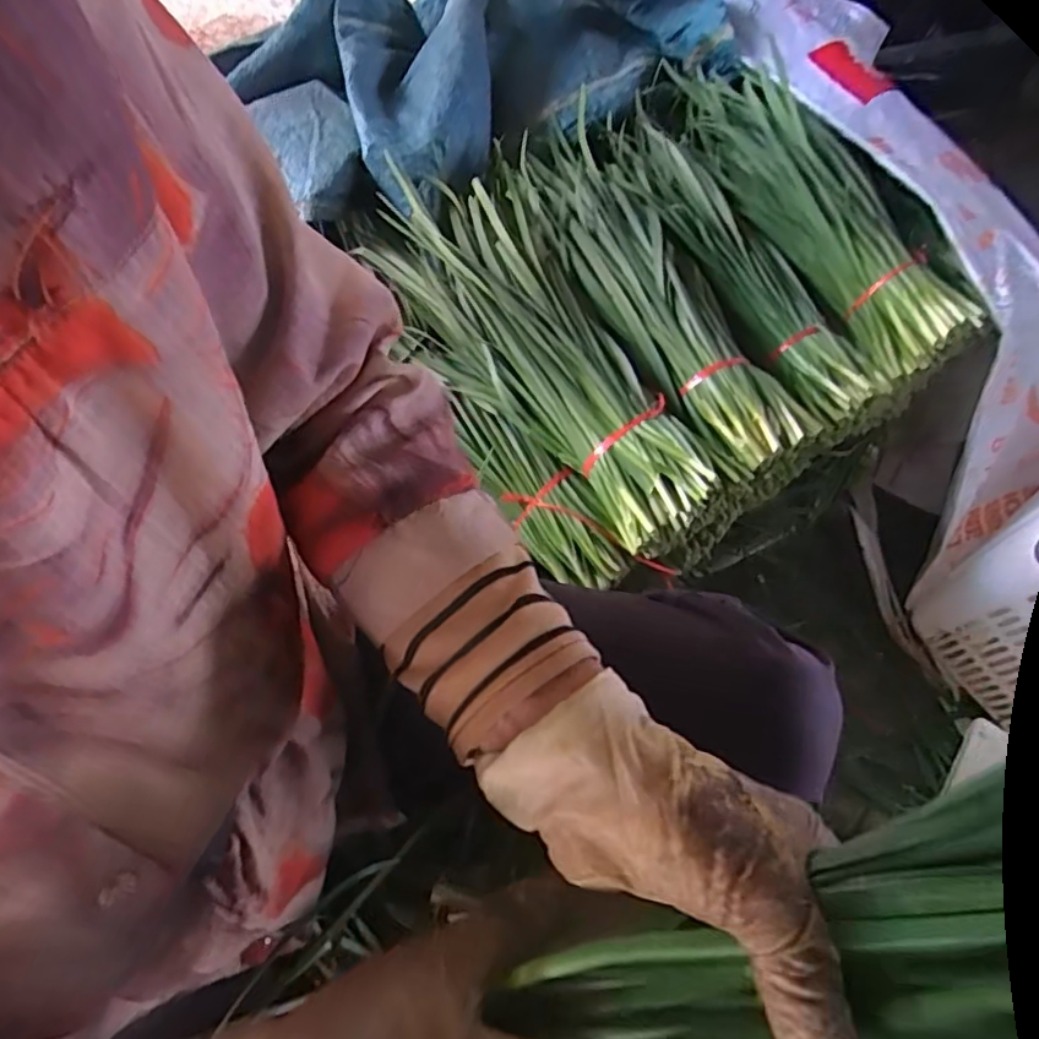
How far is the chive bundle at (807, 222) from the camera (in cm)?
68.3
